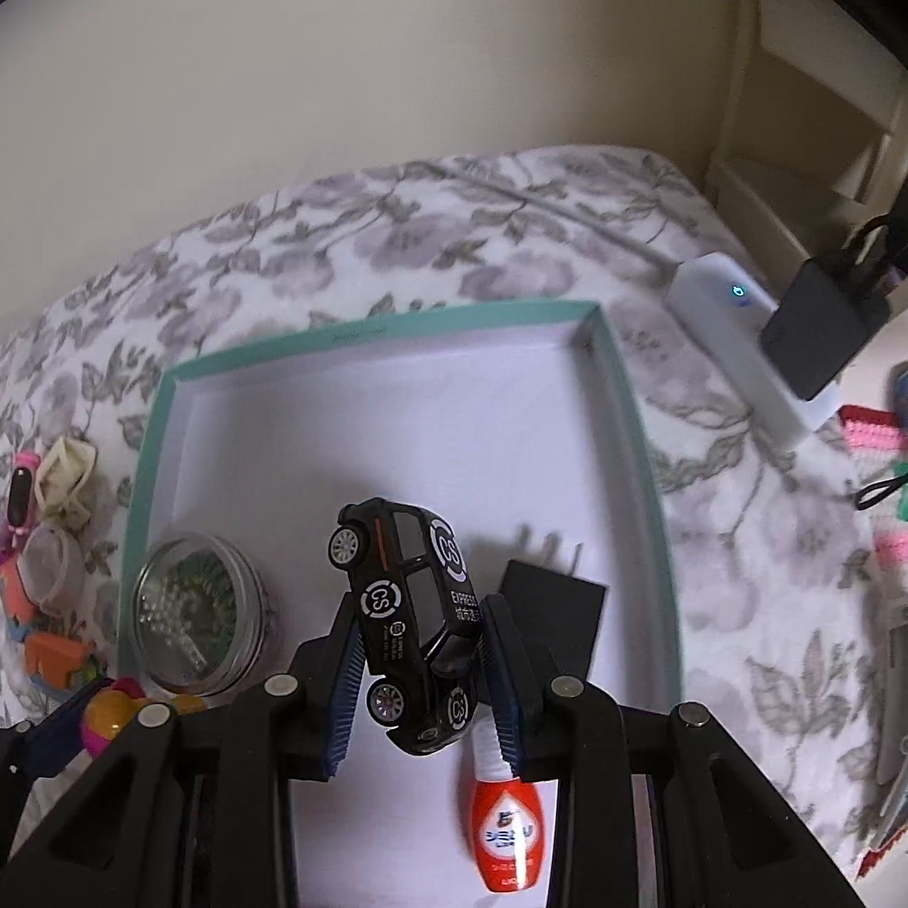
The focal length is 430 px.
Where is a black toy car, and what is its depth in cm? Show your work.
Location: (401, 559)
Edges: (362, 635), (477, 605)
Span in the image = √((477 − 362)² + (635 − 605)²) = 119 px
Actual span ≈ 3.1 cm
Depth = focal length × actual span / span in the image = 430 × 3.1 / 119 = 11.2 cm
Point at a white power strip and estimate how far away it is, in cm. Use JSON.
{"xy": [719, 304], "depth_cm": 16.9}
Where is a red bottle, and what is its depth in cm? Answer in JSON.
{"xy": [506, 824], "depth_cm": 11.6}
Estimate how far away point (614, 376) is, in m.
0.172
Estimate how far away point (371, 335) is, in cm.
19.6
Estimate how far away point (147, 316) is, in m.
0.271
